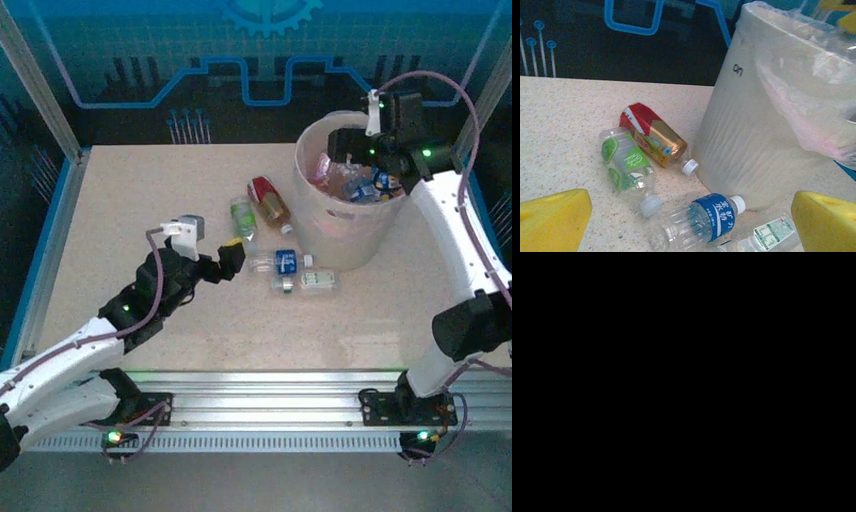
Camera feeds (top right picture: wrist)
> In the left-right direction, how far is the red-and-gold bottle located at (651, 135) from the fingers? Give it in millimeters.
left by 74mm
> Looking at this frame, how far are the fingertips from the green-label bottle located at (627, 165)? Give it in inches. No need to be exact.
10in
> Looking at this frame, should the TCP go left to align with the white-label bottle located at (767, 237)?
no
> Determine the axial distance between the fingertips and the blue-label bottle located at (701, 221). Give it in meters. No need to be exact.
0.13m
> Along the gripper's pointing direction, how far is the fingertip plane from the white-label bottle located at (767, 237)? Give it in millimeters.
125mm
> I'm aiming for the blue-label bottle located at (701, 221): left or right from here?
right
